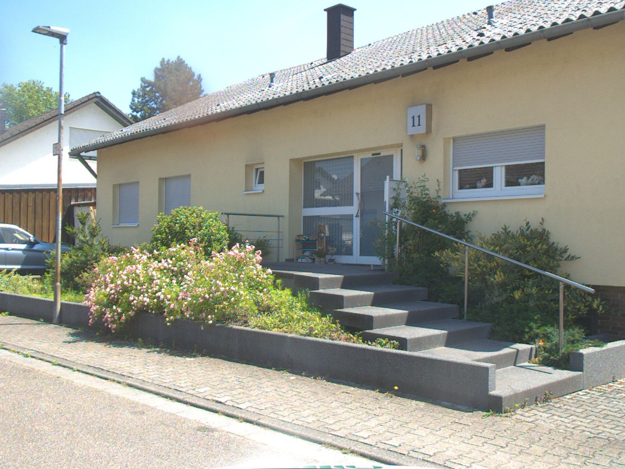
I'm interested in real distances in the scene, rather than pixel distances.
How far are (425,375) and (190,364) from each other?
289 cm

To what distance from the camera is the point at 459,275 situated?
941cm

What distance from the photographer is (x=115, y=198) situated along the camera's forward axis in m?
18.9

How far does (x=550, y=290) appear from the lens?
325 inches

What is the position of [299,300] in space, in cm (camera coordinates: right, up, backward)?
(-18, -83, -834)

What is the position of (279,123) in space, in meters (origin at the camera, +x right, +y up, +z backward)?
(-0.69, 2.21, -13.19)

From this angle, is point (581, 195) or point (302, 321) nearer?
point (302, 321)

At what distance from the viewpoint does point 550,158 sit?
8.82 m

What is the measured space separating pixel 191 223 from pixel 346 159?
11.1 ft

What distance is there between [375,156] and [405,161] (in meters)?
1.11

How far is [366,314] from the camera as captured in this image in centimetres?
733

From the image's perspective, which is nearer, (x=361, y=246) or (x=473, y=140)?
(x=473, y=140)

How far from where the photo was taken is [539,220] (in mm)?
8942

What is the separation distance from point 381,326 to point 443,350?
0.89m

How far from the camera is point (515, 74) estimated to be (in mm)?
9256

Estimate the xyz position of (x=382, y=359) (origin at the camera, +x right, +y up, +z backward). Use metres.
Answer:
(0.72, -1.22, -6.47)

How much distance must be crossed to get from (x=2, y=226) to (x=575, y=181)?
51.7ft

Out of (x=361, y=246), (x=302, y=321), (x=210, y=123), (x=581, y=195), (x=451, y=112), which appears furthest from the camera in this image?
(x=210, y=123)

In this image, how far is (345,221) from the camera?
12.5 m

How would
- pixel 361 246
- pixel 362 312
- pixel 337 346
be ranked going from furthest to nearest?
pixel 361 246
pixel 362 312
pixel 337 346

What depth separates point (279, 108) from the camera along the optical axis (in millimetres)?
13203

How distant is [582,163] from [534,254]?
1373mm

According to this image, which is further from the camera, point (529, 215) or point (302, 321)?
point (529, 215)
